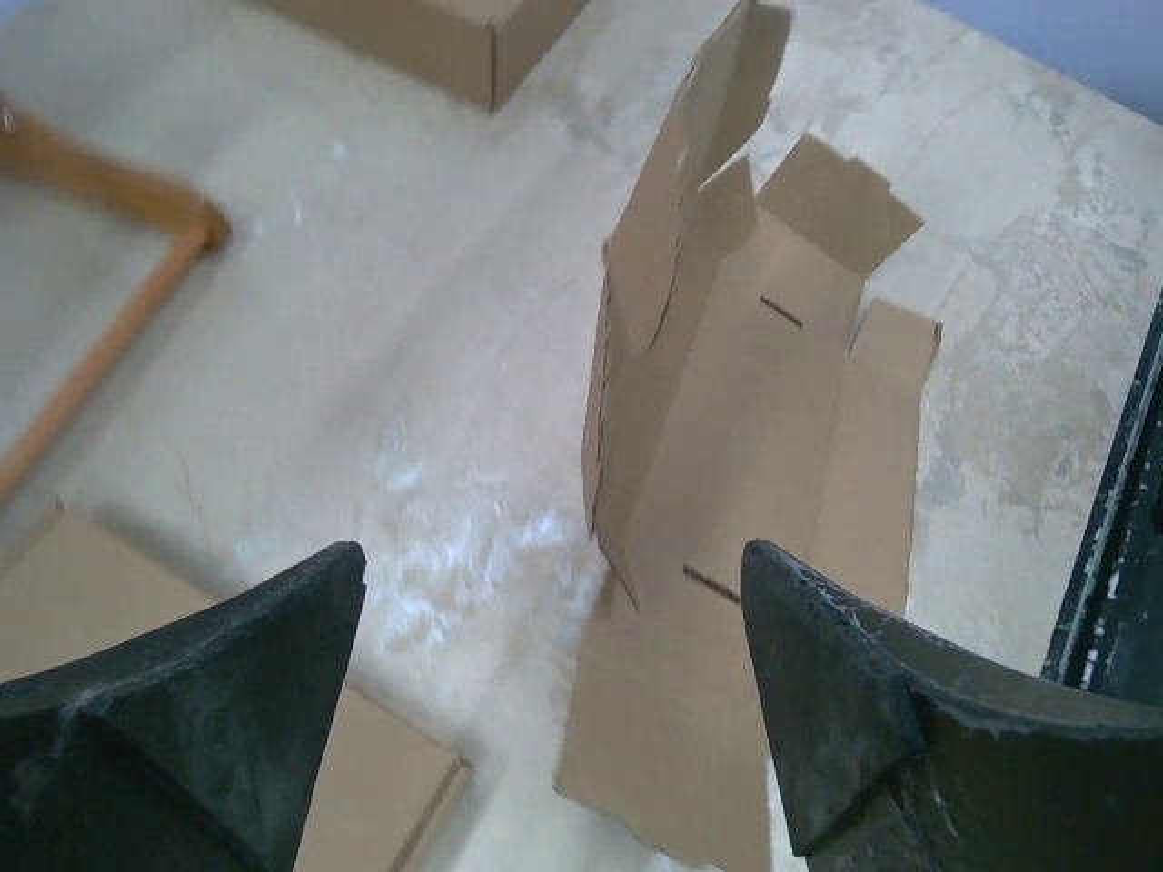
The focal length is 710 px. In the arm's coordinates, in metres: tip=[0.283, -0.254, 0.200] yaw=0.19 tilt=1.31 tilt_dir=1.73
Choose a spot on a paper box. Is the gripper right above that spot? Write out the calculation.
Paper box: pixel (764, 455)
Where the gripper would land: (526, 689)
Offset right in the picture ≈ 0.112 m
Offset up in the picture ≈ 0.108 m
Picture right, in the arm's axes = (cos(yaw), sin(yaw)) = (cos(0.19), sin(0.19)) = (0.982, 0.189)
Picture up, in the arm's axes = (-sin(yaw), cos(yaw)) = (-0.189, 0.982)
Move = offset right · picture right + offset up · picture up = 0.112 · (0.982, 0.189) + 0.108 · (-0.189, 0.982) = (0.090, 0.127) m
Goal = tip + move = (0.283, -0.254) + (0.090, 0.127) = (0.373, -0.127) m
Length of the move = √(0.090² + 0.127²) = 0.156 m
Lined up (within 0.02 m)? 0.156 ≥ 0.02, so no
